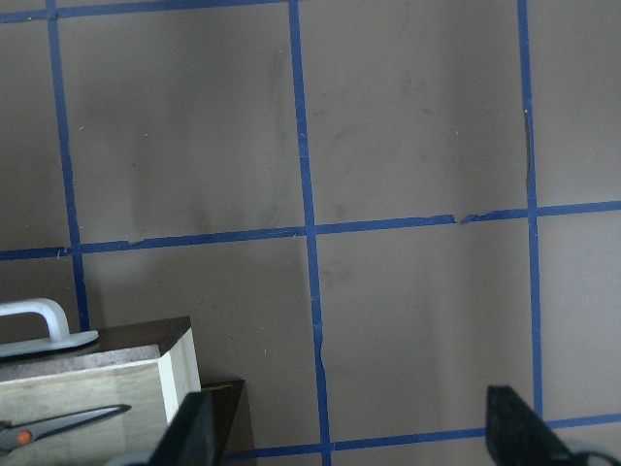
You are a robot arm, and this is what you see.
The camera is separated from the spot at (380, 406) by 49.8 centimeters.
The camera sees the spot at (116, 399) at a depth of 35.8 centimeters.
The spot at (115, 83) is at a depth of 46.3 centimeters.
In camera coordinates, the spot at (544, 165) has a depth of 48.4 centimeters.
